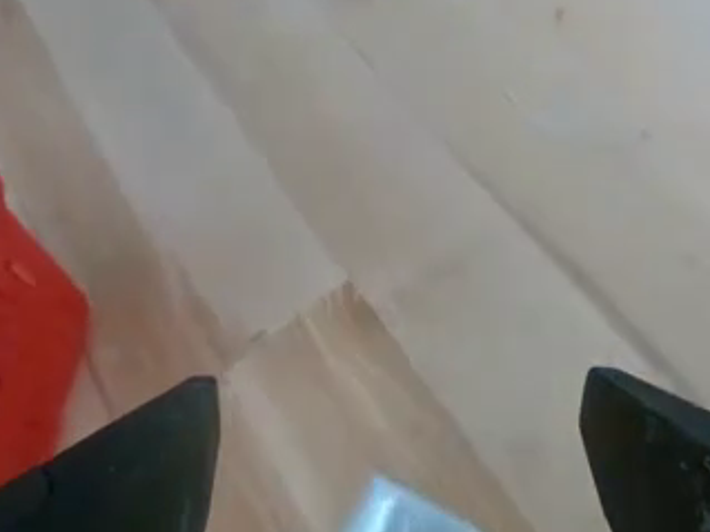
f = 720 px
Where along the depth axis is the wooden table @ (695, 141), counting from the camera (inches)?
7.1
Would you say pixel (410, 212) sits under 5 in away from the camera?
No.
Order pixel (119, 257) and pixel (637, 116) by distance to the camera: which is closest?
pixel (637, 116)
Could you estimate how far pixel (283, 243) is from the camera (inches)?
8.2
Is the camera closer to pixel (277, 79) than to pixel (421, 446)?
No.
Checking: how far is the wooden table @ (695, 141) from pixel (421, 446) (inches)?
4.0
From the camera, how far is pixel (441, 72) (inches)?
8.4
